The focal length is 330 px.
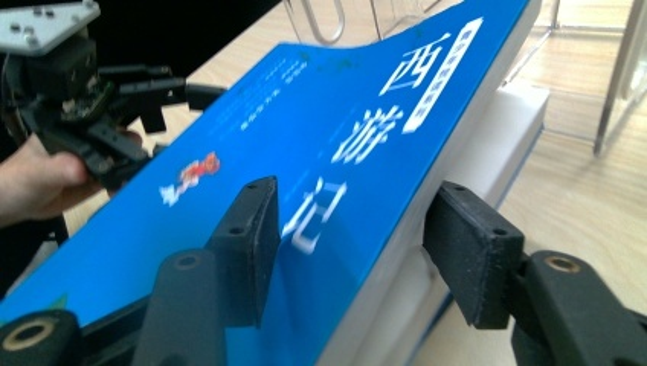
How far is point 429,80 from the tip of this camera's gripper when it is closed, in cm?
5.0

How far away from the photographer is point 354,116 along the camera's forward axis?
139 mm

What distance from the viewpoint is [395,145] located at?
0.098 m

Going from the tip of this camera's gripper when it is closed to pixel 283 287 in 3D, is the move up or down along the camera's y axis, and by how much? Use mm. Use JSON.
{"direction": "down", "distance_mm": 21}

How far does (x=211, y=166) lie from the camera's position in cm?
16.7

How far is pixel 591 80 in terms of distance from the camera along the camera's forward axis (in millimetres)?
236

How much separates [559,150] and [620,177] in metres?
0.035

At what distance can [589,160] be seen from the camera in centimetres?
20.1

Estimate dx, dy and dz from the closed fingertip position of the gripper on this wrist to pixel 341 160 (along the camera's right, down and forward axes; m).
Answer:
(-0.003, -0.014, 0.004)

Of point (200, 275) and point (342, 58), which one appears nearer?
point (200, 275)

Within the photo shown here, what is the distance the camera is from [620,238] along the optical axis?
6.71 inches

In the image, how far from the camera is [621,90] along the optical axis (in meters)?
0.162

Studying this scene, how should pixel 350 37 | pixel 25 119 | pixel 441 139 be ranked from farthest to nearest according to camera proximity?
1. pixel 350 37
2. pixel 25 119
3. pixel 441 139

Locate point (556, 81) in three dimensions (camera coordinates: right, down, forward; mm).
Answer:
(175, -76, 246)

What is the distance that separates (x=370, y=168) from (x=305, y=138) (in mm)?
62

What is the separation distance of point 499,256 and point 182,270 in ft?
0.208

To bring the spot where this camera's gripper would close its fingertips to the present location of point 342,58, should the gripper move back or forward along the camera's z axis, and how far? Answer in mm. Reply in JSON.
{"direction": "forward", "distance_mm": 74}

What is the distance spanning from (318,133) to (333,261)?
80 millimetres

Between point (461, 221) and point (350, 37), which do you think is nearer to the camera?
point (461, 221)

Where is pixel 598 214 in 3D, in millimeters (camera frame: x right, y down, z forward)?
(152, 17, 181)

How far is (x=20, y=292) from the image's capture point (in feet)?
0.504

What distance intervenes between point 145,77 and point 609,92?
0.997 feet

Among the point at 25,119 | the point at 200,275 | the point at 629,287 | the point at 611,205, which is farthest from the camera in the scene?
the point at 25,119

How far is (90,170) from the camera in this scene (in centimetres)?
21.2

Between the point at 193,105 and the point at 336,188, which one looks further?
the point at 193,105

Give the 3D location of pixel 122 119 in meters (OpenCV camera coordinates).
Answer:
(-0.157, -0.049, 0.258)

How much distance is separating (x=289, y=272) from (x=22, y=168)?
0.830 ft
